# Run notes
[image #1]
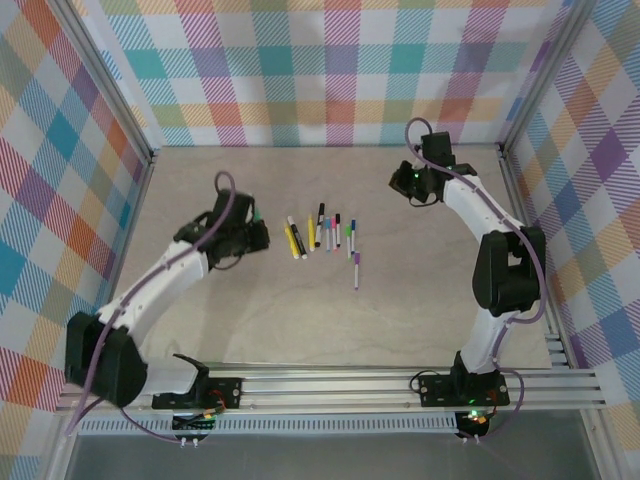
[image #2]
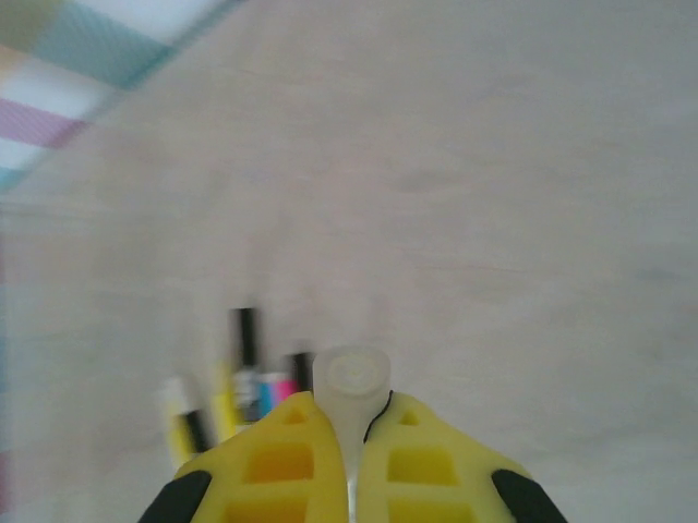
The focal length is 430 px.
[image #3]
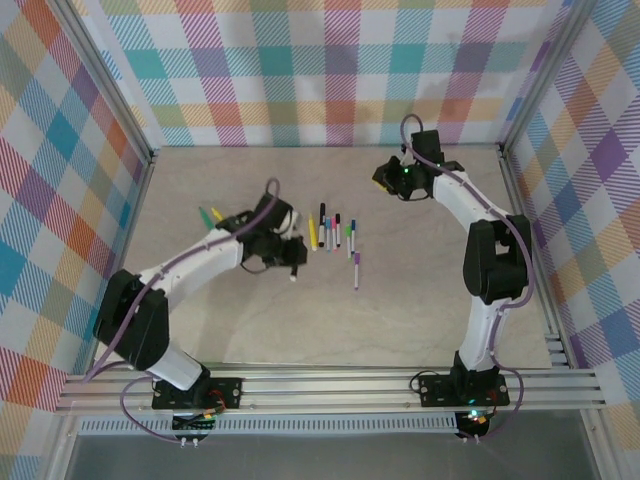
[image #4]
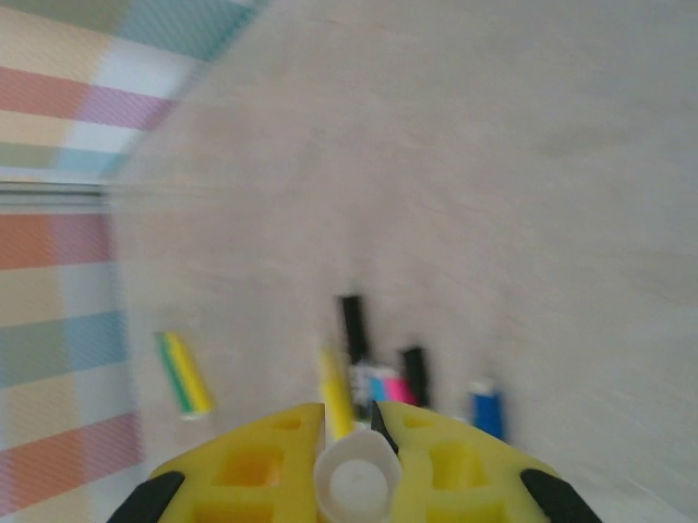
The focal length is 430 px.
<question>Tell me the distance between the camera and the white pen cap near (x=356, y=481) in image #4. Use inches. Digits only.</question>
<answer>2.4</answer>
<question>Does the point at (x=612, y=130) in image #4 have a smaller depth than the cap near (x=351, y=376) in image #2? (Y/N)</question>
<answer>N.</answer>
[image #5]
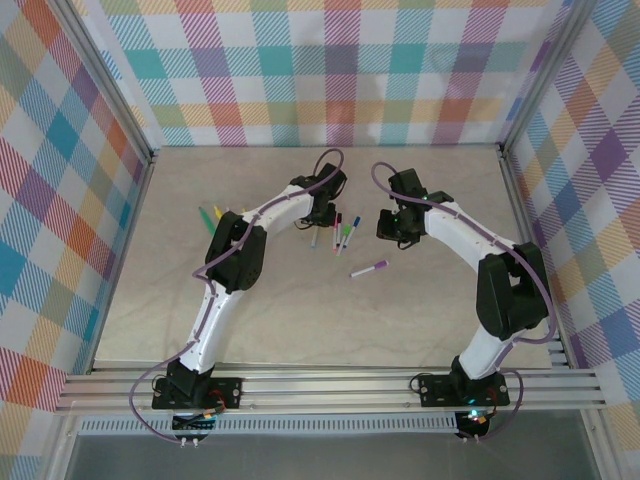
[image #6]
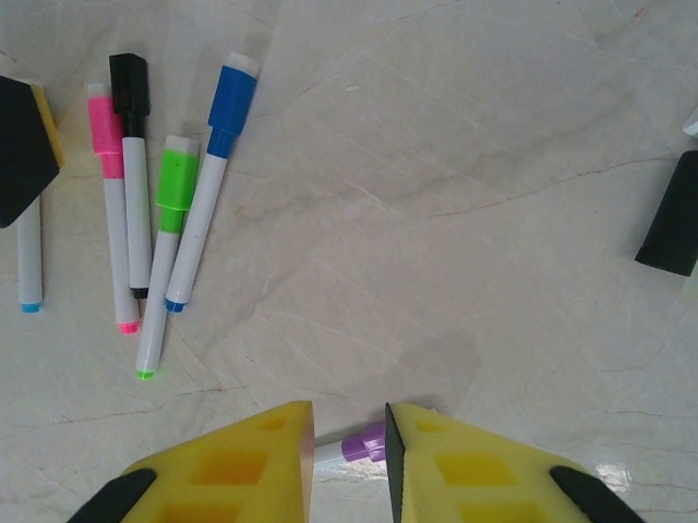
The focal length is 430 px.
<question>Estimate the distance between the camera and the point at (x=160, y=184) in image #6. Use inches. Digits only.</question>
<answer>7.3</answer>
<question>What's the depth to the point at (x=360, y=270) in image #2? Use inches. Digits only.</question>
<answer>10.4</answer>
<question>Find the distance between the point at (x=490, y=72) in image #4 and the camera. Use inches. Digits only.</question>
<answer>8.2</answer>
